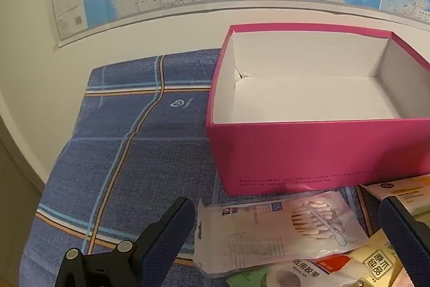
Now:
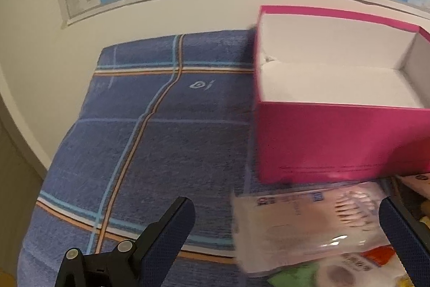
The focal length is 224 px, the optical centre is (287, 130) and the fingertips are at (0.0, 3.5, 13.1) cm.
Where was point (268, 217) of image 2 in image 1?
[229, 226]
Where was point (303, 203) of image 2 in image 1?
[262, 212]
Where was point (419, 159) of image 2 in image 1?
[386, 167]
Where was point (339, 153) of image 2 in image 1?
[298, 166]
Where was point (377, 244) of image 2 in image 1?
[330, 251]
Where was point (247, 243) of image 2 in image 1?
[208, 248]
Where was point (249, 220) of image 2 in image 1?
[212, 228]
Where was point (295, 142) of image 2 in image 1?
[249, 159]
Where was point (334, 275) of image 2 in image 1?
[284, 279]
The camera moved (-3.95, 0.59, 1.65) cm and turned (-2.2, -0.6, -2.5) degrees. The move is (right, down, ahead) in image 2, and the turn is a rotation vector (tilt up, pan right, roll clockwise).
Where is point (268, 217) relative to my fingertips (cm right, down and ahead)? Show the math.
Match in image 1: (229, 226)
Lens distortion: too large to triangulate
Estimated depth: about 18.0 cm
Right of the camera: about -1.6 cm
Down from the camera: about 7.4 cm
From the fingertips = (right, down, depth) - fingertips = (-1.6, 7.4, 18.0) - (0.0, 3.5, 13.1) = (-1.6, 3.9, 4.9) cm
Between the fingers? no
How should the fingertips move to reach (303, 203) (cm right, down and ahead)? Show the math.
Match in image 1: (262, 212)
Lens distortion: small
With the camera's turn undone = (262, 212) rotated by (2.2, 0.6, 2.5) degrees = (261, 201)
Shift in x = 261 - 303 = -42 px
Pixels from centre = 261 - 287 = -26 px
Depth = (focal length * move right - pixels from centre * move ahead) / shift = (224 * (-3.95) - (-26) * 1.65) / (-42) = (-884.8 - (-42.9)) / (-42) = -841.9 / (-42) = 20.0 cm
Right of the camera: about 1.5 cm
Down from the camera: about 6.7 cm
From the fingertips = (right, down, depth) - fingertips = (1.5, 6.7, 20.0) - (0.0, 3.5, 13.1) = (1.5, 3.2, 6.9) cm
Between the fingers? no
